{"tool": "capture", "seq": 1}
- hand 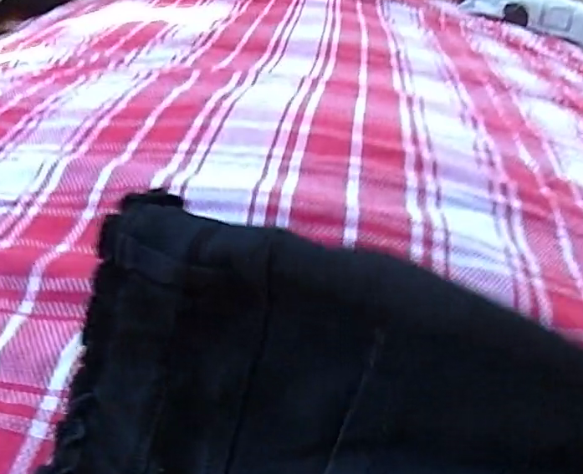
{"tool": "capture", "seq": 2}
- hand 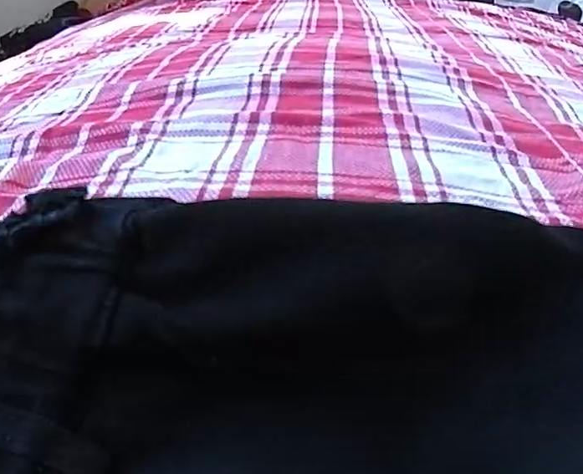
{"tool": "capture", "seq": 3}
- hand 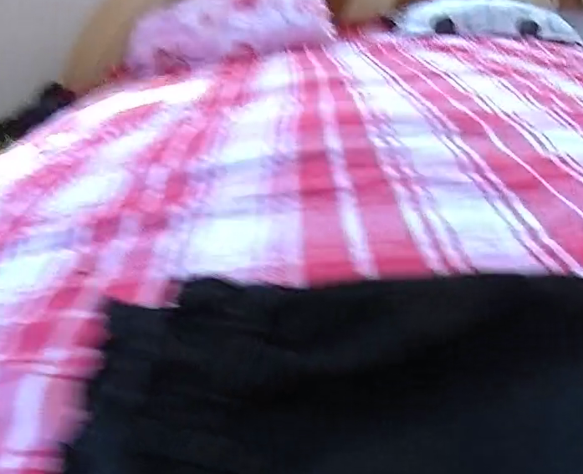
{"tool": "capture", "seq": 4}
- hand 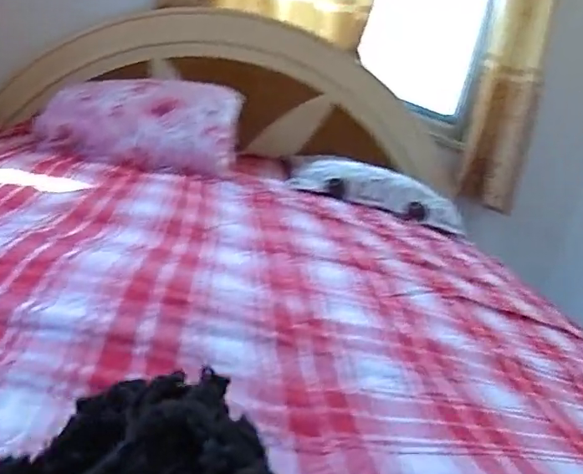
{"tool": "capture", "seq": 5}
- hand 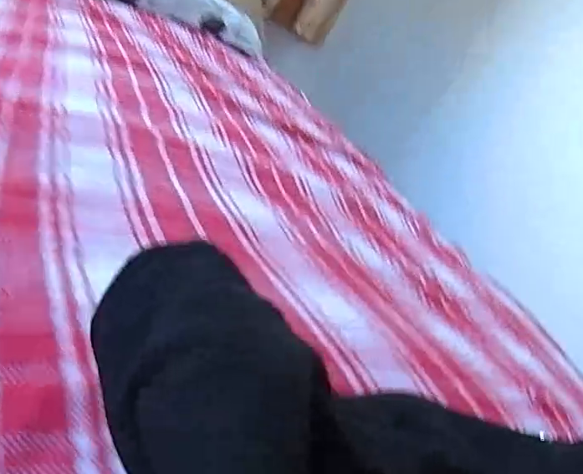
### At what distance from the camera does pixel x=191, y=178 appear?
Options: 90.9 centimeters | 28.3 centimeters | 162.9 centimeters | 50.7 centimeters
50.7 centimeters

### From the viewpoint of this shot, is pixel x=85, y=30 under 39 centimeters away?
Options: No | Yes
No

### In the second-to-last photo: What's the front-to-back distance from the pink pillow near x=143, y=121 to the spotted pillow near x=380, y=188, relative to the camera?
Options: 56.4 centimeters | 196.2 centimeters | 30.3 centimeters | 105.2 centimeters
30.3 centimeters

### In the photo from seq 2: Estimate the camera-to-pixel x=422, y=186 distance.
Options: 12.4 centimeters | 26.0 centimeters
26.0 centimeters

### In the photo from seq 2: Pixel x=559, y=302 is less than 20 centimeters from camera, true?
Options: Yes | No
Yes

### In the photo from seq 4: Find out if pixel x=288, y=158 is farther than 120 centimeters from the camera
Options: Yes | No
Yes

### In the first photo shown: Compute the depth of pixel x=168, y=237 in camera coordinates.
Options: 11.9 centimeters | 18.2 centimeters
18.2 centimeters

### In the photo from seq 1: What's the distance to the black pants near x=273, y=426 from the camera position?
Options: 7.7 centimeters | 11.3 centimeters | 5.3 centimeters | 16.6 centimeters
16.6 centimeters

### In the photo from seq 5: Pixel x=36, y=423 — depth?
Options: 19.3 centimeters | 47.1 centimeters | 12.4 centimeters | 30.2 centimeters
19.3 centimeters

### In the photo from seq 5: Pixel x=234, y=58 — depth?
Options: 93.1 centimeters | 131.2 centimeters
131.2 centimeters

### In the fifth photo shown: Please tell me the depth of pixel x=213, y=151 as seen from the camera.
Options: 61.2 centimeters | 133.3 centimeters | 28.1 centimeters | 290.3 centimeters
61.2 centimeters

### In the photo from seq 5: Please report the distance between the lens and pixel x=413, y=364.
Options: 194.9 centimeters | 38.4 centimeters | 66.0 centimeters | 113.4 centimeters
38.4 centimeters

